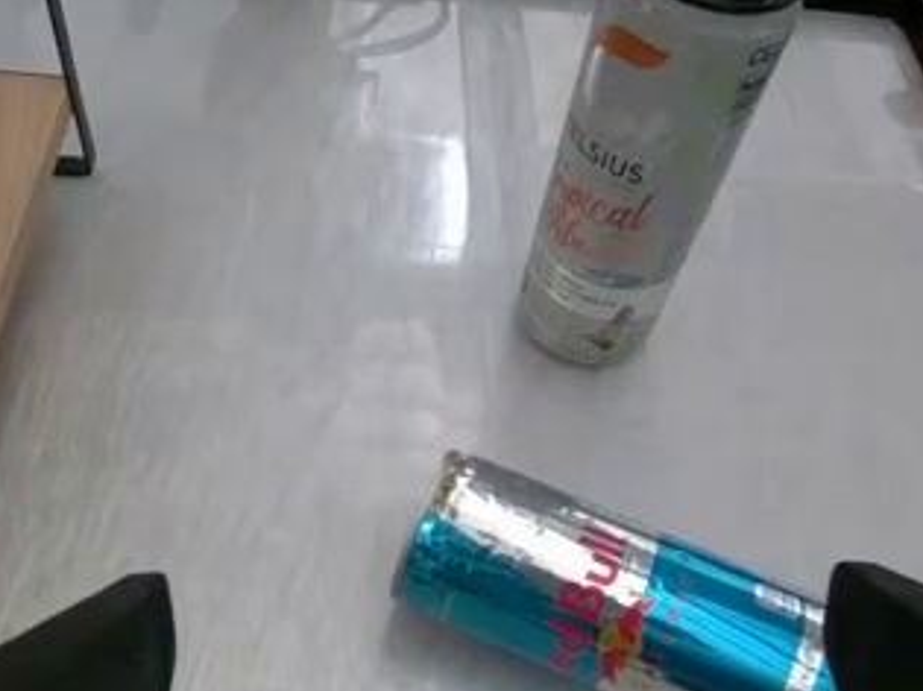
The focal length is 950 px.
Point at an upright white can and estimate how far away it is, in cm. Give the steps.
Location: (657, 147)
Edge pixels: (567, 121), (728, 164)
Apparent span = sqrt((728 - 567)^2 + (164 - 121)^2) = 167 px
Actual span ≈ 5.3 cm
Depth = focal length * actual span / apparent span = 950 * 5.3 / 167 = 30.1 cm
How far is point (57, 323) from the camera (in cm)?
38.1
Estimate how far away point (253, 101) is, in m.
0.47
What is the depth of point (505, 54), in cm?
50.4
